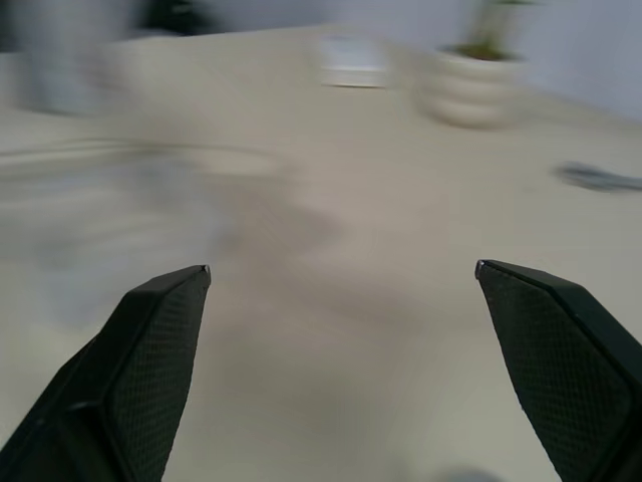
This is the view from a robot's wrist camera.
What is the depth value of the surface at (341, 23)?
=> 32.9 in
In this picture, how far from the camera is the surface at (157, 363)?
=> 2.7 in
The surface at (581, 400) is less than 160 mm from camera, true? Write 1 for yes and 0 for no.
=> 1
